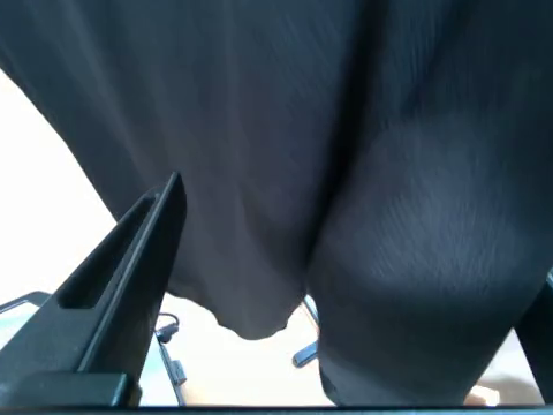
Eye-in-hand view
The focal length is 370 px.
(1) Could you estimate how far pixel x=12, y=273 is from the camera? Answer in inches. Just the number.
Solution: 45.8
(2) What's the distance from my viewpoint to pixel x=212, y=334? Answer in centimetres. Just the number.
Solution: 110.5
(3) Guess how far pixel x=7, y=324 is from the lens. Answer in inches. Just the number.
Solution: 33.4
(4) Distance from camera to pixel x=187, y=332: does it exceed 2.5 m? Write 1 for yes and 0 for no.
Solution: 0
